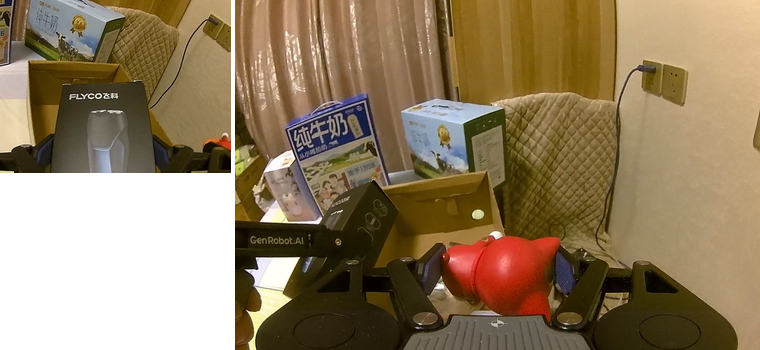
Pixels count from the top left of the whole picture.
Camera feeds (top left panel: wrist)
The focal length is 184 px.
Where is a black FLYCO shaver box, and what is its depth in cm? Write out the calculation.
Position in the image: (103, 133)
Opposite edges: (55, 136), (151, 136)
Apparent size = 151 - 55 = 96 px
Real size ≈ 7.4 cm
Distance from the camera = focal length * real size / apparent size = 184 * 7.4 / 96 = 14.2 cm
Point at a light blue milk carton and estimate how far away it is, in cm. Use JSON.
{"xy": [71, 28], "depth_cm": 47.3}
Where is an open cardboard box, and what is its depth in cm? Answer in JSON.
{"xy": [49, 84], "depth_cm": 39.8}
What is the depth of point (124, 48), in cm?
72.0
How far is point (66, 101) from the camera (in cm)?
15.7
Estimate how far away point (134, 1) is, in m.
0.652
